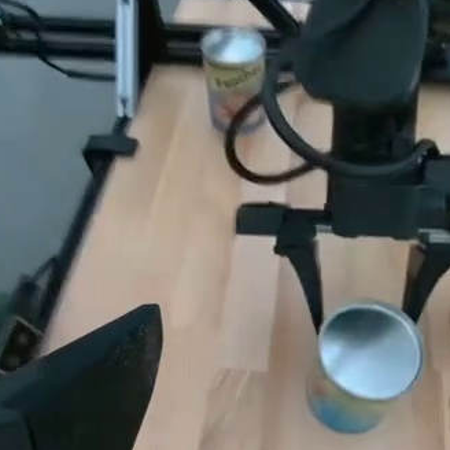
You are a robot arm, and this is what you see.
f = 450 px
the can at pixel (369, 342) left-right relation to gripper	Right
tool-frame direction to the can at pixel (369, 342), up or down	Down
